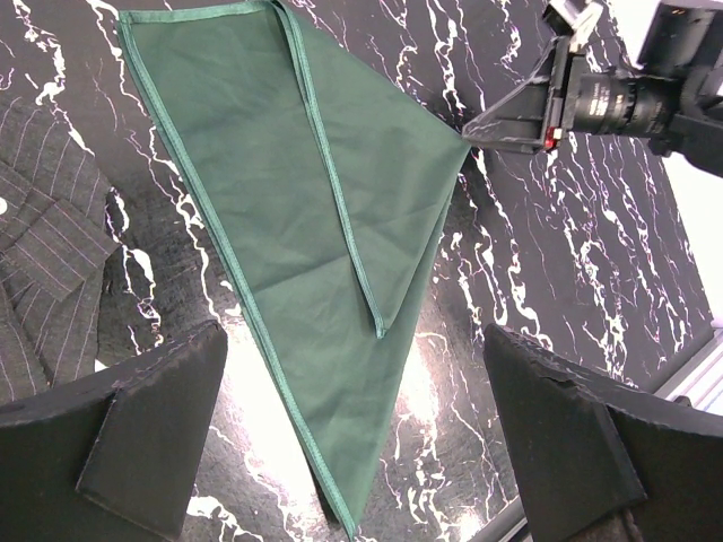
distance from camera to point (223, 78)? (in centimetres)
38 centimetres
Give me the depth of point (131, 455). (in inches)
3 inches
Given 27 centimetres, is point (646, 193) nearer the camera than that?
No
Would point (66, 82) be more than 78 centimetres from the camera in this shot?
No
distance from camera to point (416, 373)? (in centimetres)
43 centimetres
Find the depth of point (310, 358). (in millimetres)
385 millimetres
